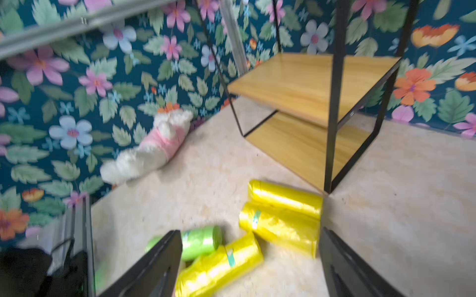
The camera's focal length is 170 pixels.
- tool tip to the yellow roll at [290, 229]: 0.197 metres
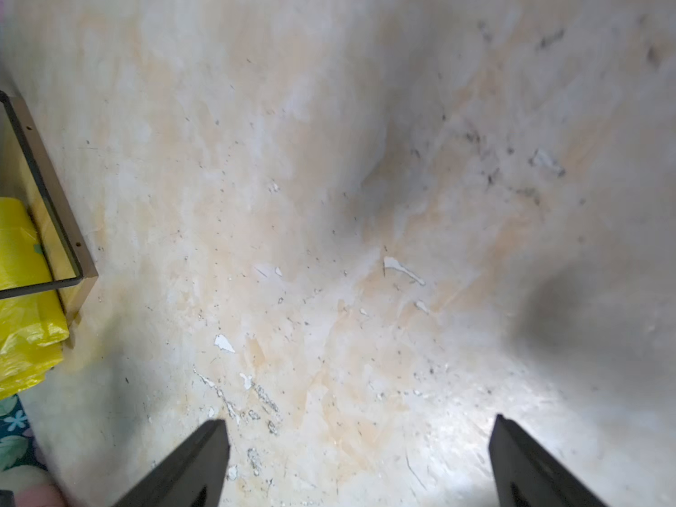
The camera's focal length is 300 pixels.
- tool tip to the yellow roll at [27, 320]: 0.387 metres
